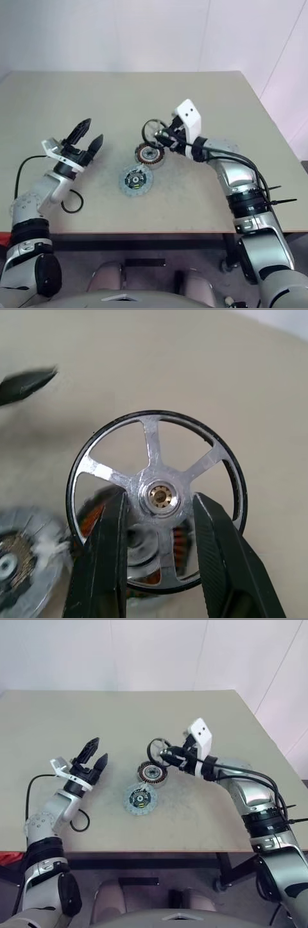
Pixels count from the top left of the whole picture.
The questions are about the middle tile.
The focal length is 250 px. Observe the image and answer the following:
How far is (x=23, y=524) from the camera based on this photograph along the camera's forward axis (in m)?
0.18

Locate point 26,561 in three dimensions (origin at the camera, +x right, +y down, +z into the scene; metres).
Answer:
(-0.086, 0.066, 0.164)

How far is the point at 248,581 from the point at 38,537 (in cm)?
15.4

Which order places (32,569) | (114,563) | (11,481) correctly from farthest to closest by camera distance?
1. (11,481)
2. (32,569)
3. (114,563)

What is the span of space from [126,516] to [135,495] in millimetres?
18

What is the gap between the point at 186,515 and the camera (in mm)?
100

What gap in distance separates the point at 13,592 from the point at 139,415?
142 millimetres

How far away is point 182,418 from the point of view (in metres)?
0.11

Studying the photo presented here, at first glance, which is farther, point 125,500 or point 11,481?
point 11,481

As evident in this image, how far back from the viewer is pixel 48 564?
0.538 ft

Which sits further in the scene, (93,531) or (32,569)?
(32,569)

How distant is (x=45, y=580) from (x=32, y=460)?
12.9 cm

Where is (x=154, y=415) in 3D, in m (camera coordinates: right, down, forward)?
(0.000, -0.020, 0.106)

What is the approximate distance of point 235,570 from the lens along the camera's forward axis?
0.221ft

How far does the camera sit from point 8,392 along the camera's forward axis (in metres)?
0.19

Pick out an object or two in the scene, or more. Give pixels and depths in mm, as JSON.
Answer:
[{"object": "thin round spoked rotor", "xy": [155, 495], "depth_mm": 99}]

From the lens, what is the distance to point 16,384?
0.642 ft

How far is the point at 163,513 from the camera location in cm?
9.8
